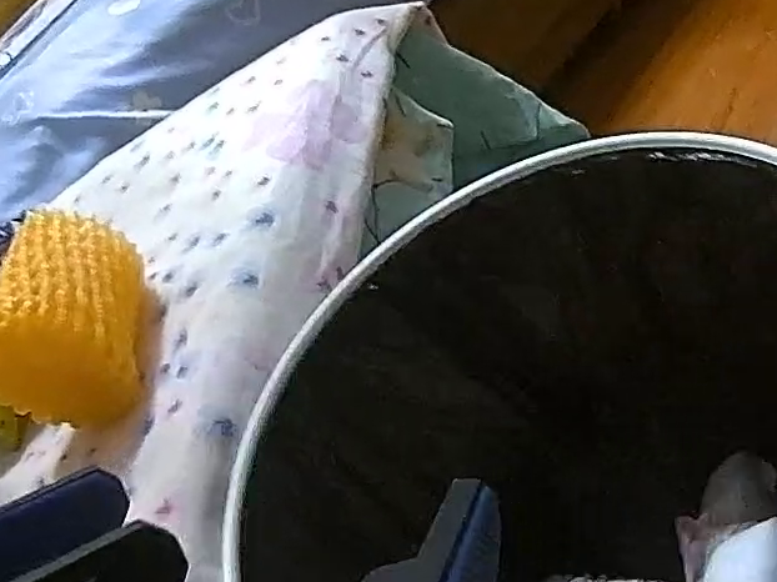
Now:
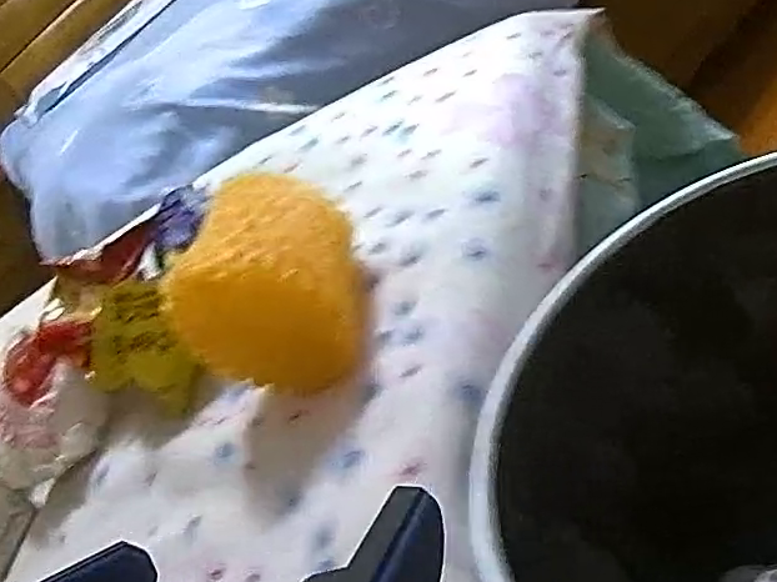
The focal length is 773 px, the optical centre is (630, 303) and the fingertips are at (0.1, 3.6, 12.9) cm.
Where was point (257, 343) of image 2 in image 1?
[44, 385]
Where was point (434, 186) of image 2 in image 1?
[223, 208]
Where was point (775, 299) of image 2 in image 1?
[555, 308]
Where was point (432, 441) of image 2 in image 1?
[185, 480]
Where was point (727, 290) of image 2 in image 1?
[504, 302]
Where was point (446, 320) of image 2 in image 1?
[208, 352]
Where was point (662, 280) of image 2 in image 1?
[429, 297]
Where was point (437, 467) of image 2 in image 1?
[189, 507]
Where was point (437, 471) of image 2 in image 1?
[188, 510]
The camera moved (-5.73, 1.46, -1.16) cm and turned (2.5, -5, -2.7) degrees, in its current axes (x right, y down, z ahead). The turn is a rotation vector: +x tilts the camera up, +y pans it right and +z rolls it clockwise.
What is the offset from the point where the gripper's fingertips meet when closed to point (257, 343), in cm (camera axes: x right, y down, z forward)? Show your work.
Match in image 1: (44, 385)
Lens distortion: too large to triangulate
Estimated depth ≈ 22.8 cm
Right of the camera ≈ -12.0 cm
Down from the camera ≈ 1.3 cm
Offset = (right, down, depth) - fingertips = (-12.0, 1.3, 22.8) - (0.1, 3.6, 12.9) = (-12.1, -2.3, 9.9) cm
Is that point where the fingertips would close? no
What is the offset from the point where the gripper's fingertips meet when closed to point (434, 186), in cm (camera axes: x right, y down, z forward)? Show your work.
Match in image 1: (223, 208)
Lens distortion: too large to triangulate
Estimated depth ≈ 30.8 cm
Right of the camera ≈ -8.1 cm
Down from the camera ≈ -4.8 cm
Offset = (right, down, depth) - fingertips = (-8.1, -4.8, 30.8) - (0.1, 3.6, 12.9) = (-8.2, -8.4, 17.9) cm
Is that point where the fingertips would close? no
